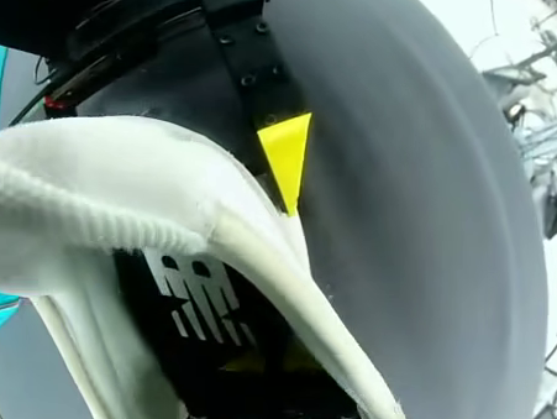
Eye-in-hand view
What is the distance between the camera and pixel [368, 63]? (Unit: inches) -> It's roughly 5.4 in from the lens.
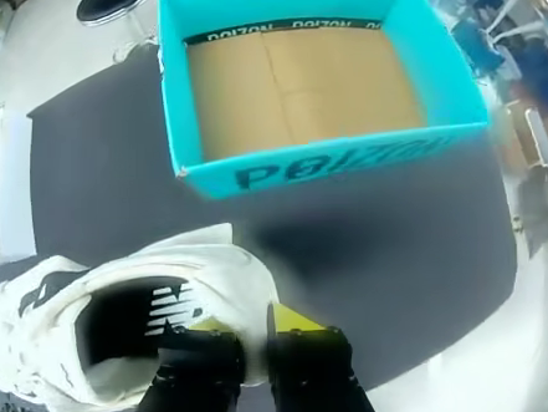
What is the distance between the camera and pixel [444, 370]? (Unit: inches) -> It's roughly 42.5 in from the lens.
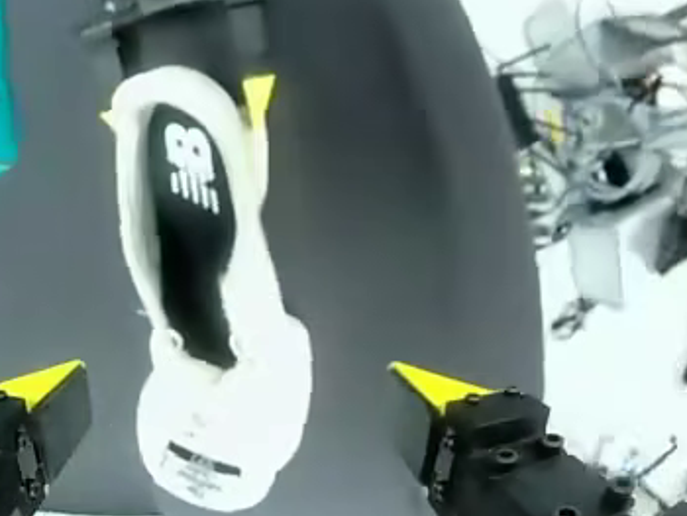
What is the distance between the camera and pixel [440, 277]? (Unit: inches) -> It's roughly 12.8 in from the lens.
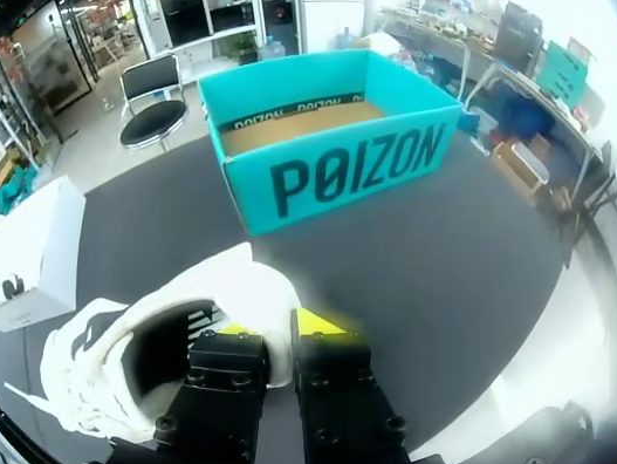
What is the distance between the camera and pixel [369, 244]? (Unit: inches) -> It's roughly 14.6 in from the lens.
